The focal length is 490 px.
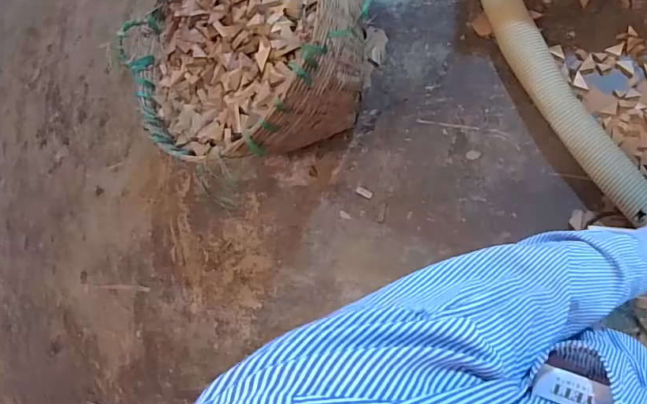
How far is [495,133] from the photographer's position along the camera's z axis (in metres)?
1.49

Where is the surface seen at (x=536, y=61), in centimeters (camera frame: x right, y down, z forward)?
(65.1, -45.8, 139.9)

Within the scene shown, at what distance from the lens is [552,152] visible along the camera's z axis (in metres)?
1.39

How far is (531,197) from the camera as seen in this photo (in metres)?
1.41

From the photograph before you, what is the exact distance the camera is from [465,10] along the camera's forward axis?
5.256 ft

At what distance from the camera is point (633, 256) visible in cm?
43.6

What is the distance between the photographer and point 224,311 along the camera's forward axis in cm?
192.9

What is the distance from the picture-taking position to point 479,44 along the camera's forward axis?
60.98 inches

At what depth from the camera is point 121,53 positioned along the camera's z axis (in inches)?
60.01

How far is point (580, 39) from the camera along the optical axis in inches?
53.54
